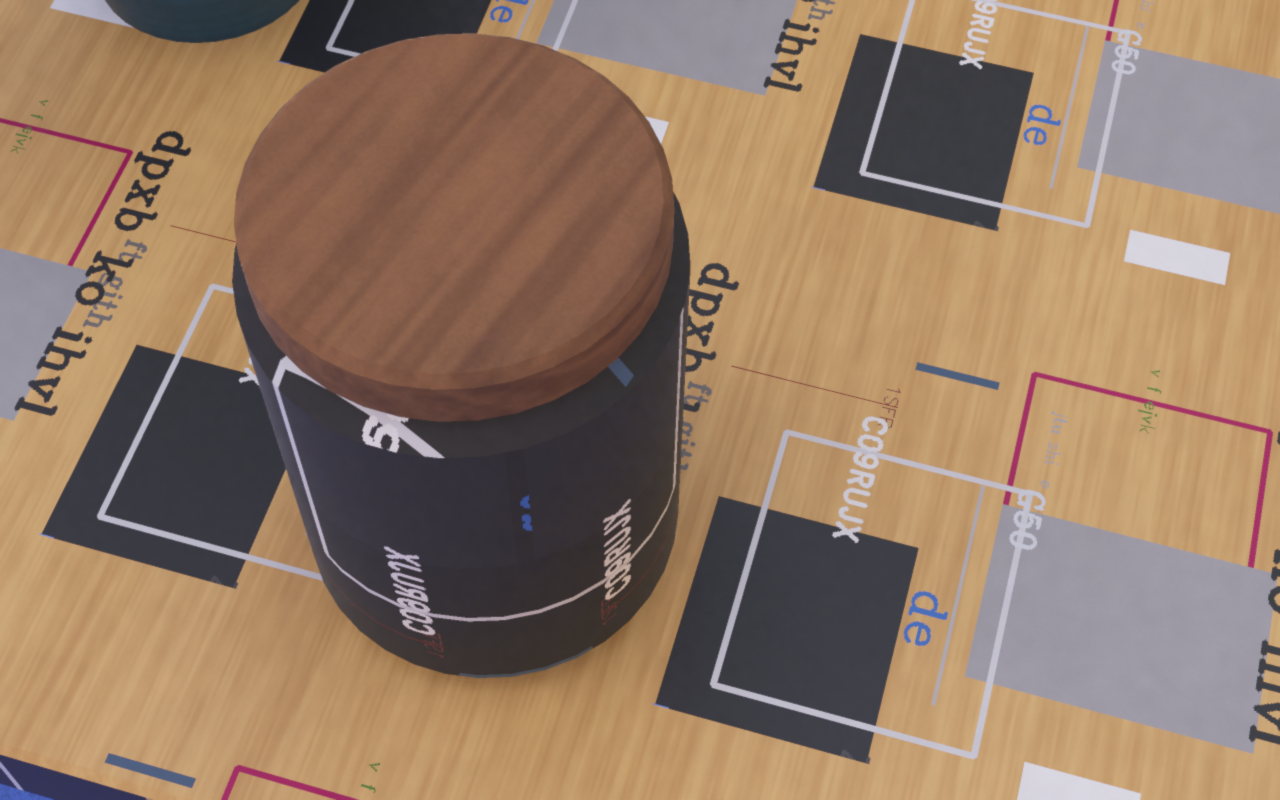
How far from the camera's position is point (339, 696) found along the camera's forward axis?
17.16 inches

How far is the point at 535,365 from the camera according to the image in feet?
1.086

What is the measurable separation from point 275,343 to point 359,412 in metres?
0.020

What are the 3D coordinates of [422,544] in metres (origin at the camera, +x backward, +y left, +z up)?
(-0.375, 0.042, -0.028)

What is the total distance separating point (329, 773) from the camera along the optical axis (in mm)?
427

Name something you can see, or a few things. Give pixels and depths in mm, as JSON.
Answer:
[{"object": "jar", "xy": [471, 345], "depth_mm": 332}]

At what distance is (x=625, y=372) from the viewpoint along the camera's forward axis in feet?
1.148

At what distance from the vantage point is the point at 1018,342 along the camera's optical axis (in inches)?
19.09

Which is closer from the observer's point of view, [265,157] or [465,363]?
[465,363]

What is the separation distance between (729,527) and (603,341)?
0.131 metres

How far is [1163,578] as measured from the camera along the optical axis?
0.452 metres

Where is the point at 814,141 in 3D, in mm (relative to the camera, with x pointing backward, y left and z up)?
(-517, -47, 70)

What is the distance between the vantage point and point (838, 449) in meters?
0.469

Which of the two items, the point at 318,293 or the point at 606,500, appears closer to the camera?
the point at 318,293

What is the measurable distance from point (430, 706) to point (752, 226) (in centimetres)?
15.4

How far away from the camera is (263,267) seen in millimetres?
340

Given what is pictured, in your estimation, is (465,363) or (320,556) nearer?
(465,363)

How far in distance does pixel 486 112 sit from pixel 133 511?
0.159 m
